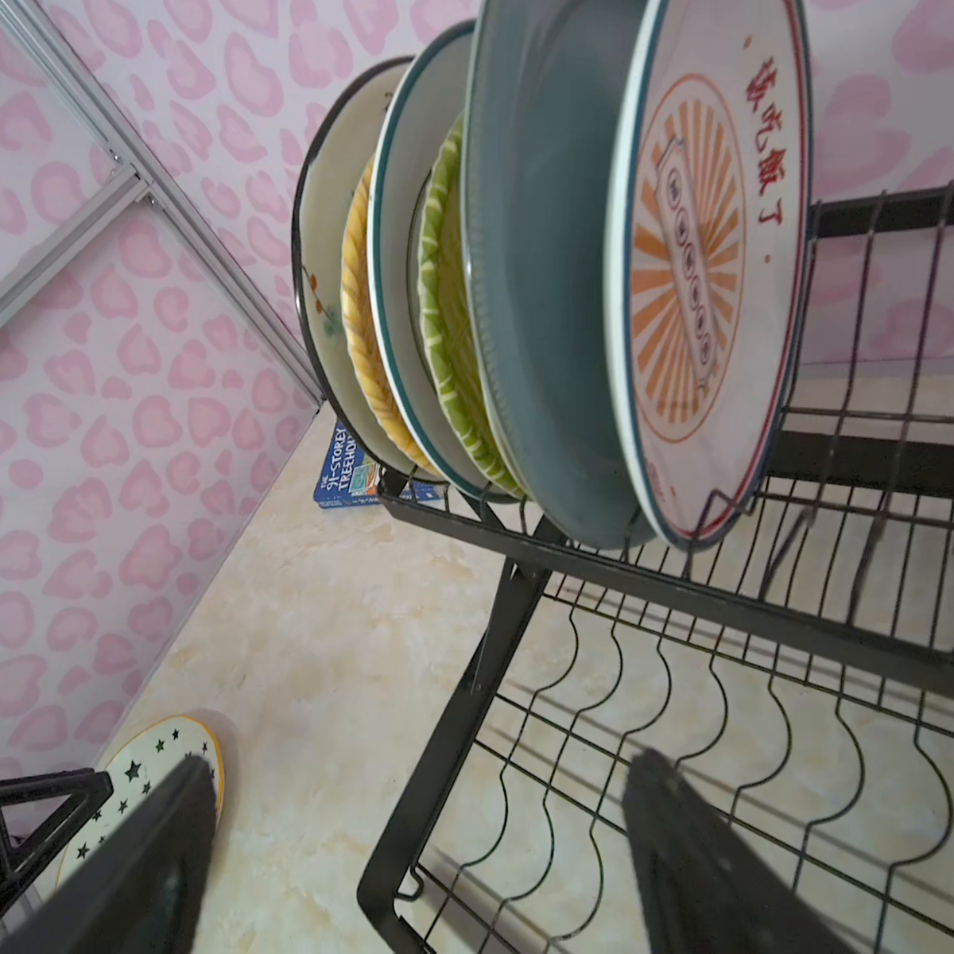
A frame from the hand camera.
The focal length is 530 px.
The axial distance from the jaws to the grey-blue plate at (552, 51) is 13.1 cm.
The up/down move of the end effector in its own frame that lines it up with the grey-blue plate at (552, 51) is 12.2 cm up.
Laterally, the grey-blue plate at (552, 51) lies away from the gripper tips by 4.4 cm right.
